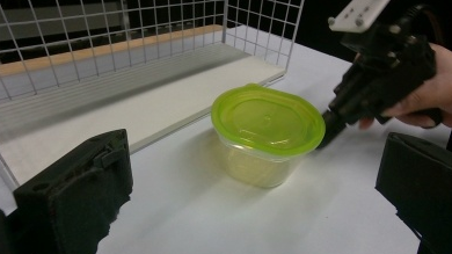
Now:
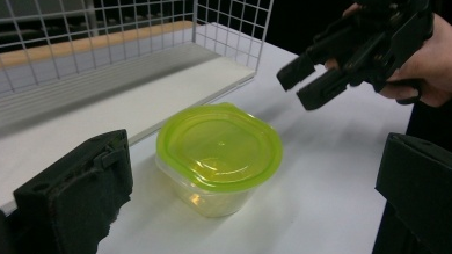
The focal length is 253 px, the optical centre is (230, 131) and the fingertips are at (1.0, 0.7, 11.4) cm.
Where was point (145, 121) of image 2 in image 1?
[178, 114]
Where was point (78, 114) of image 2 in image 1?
[115, 106]
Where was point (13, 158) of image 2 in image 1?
[56, 144]
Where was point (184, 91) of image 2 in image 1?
[215, 87]
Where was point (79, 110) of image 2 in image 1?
[116, 103]
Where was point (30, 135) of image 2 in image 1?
[72, 124]
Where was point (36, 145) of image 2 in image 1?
[77, 133]
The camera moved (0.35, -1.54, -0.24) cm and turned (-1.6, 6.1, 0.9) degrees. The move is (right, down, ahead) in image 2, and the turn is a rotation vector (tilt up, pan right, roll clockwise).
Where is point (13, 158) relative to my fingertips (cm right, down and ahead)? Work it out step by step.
Match in image 1: (56, 144)
Lens distortion: small
With the camera's turn undone = (56, 144) rotated by (1.6, -6.1, -0.9) degrees = (13, 141)
Shift in y = 141 - 158 = -17 px
Pixels from centre = 141 - 131 = 10 px
Depth = (focal length * move down - pixels from centre * move ahead) / shift = (253 * (-1.54) - 10 * (-0.24)) / (-17) = (-389.62 - (-2.4)) / (-17) = -387.22 / (-17) = 22.8 cm
Right of the camera ≈ -19.9 cm
Down from the camera ≈ 2.5 cm
From the fingertips = (right, down, depth) - fingertips = (-19.9, 2.5, 22.8) - (1.0, 0.7, 11.4) = (-20.9, 1.8, 11.4) cm
Between the fingers? no
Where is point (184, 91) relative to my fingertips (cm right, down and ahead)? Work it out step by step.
Match in image 1: (215, 87)
Lens distortion: small
With the camera's turn undone = (215, 87) rotated by (1.6, -6.1, -0.9) degrees = (187, 80)
Shift in y = 80 - 91 = -11 px
Pixels from centre = 80 - 131 = -51 px
Depth = (focal length * move down - pixels from centre * move ahead) / shift = (253 * (-1.54) - (-51) * (-0.24)) / (-11) = (-389.62 - 12.24) / (-11) = -401.86 / (-11) = 36.5 cm
Right of the camera = (x - centre x) * depth / focal length = (184 - 230) * 36.5 / 253 = -6.6 cm
Down from the camera = (y - centre y) * depth / focal length = (91 - 131) * 36.5 / 253 = -5.8 cm
From the fingertips = (right, down, depth) - fingertips = (-6.6, -5.8, 36.5) - (1.0, 0.7, 11.4) = (-7.6, -6.5, 25.1) cm
Between the fingers? no
